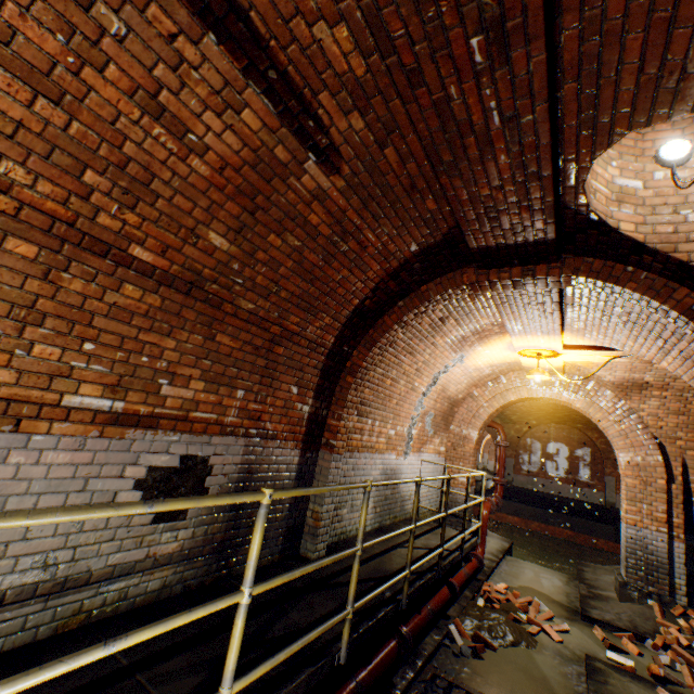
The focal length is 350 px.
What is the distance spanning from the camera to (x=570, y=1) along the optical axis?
1688mm

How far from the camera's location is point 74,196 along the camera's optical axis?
82.2 inches

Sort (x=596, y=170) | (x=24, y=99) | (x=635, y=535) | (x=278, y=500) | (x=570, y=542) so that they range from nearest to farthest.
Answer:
(x=24, y=99) → (x=596, y=170) → (x=278, y=500) → (x=635, y=535) → (x=570, y=542)

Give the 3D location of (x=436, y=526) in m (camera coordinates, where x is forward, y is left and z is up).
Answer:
(7.14, -1.84, -3.69)

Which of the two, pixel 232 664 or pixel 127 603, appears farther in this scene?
pixel 127 603

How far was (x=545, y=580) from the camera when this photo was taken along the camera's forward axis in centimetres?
805

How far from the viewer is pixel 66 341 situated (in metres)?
2.27

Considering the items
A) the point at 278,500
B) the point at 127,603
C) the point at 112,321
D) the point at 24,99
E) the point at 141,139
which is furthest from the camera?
the point at 278,500

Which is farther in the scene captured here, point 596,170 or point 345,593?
point 345,593

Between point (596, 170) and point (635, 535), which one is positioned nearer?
point (596, 170)

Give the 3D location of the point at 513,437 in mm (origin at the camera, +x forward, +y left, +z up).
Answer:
(21688, -10403, -5659)

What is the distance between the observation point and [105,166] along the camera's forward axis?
6.91 ft

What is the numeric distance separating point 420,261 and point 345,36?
2.41 m

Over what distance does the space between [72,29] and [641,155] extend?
4375mm

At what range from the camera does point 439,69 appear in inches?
79.3

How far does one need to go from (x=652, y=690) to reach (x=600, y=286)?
509cm

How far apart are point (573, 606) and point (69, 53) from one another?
10182mm

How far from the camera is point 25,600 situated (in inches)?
86.0

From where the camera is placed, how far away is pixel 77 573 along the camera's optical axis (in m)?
2.41

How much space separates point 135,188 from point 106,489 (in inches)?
83.5

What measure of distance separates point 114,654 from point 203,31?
377 centimetres

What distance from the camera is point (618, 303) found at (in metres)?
4.20

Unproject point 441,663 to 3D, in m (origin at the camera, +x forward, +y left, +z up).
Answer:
(4.37, -1.19, -3.98)
